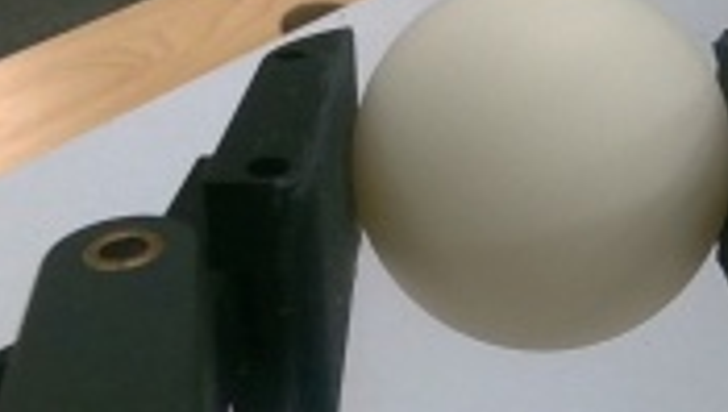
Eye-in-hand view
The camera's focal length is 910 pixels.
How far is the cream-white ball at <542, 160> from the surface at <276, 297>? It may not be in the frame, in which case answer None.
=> 31 mm
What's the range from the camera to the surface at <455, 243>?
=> 99 mm
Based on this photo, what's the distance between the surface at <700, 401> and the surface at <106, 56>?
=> 354 mm
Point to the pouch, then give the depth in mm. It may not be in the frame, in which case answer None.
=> None
